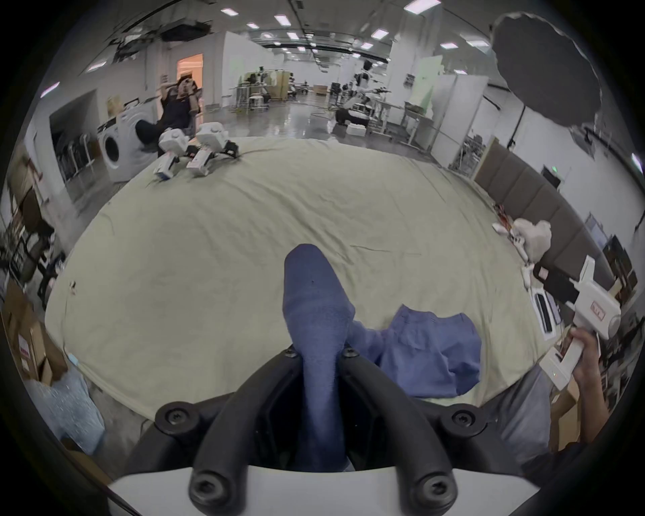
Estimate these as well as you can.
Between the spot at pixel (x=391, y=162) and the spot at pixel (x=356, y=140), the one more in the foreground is the spot at pixel (x=391, y=162).
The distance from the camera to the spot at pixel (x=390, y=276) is 362 mm.
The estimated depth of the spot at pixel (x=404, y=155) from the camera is 2597 mm.
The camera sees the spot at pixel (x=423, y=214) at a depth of 540 mm.
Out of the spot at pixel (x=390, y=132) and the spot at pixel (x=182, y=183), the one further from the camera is the spot at pixel (x=390, y=132).
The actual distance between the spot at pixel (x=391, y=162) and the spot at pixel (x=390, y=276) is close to 710 mm.
